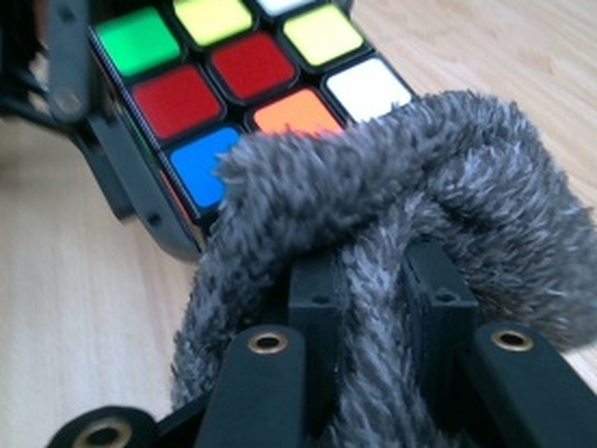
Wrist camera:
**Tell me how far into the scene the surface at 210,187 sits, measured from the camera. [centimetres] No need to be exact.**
11 cm

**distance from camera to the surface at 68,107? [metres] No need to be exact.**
0.12 m

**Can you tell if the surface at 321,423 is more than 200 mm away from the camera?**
no

